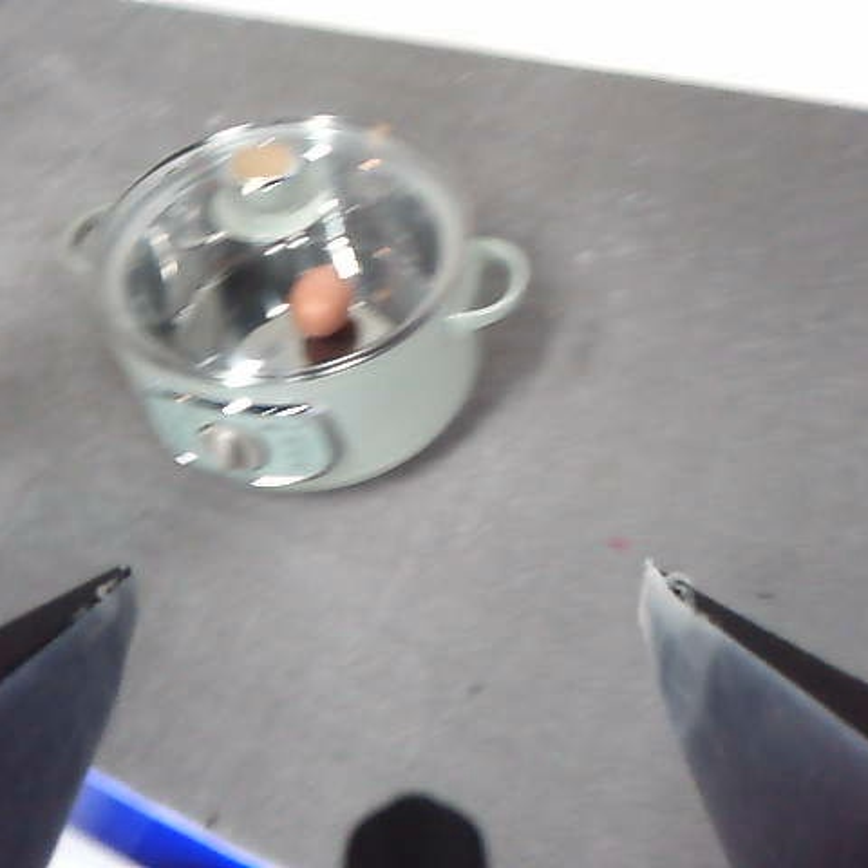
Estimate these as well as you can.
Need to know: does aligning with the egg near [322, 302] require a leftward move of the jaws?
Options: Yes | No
Yes
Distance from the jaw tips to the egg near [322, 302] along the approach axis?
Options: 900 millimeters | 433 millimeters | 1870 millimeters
433 millimeters
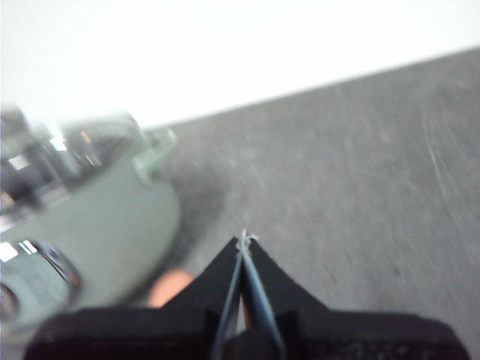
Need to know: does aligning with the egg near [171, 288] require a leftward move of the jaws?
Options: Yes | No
Yes
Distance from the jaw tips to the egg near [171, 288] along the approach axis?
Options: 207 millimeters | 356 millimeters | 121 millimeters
121 millimeters
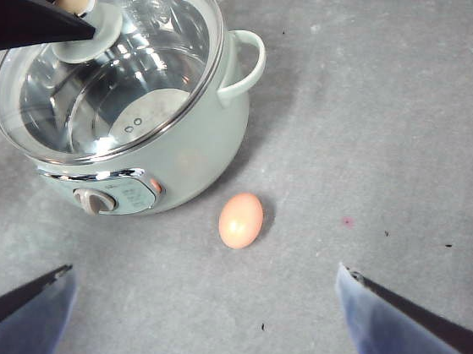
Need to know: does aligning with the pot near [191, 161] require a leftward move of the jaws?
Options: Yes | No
Yes
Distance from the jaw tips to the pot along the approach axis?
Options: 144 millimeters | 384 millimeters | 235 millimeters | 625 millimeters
235 millimeters
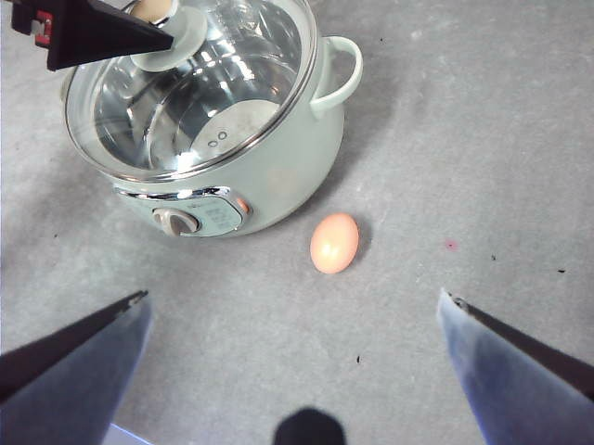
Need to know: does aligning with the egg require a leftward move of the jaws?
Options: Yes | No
No
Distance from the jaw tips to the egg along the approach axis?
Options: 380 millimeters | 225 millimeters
225 millimeters
